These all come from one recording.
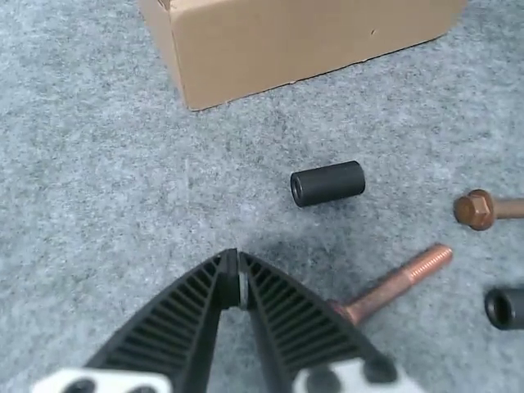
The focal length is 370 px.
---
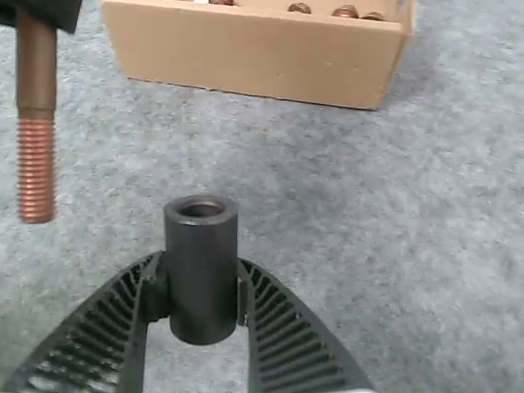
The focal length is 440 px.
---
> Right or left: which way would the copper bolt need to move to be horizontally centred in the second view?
right
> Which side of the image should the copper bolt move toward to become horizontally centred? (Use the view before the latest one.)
left
